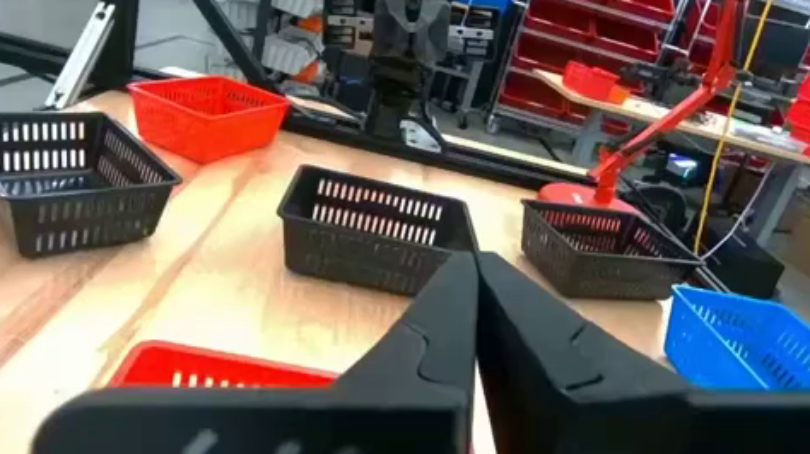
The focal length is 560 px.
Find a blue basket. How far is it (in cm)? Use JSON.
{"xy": [713, 355], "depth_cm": 38.9}
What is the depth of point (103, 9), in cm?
66.4
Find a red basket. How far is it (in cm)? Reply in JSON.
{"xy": [197, 132], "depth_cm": 55.0}
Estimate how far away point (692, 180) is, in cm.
355.5
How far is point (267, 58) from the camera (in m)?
2.64
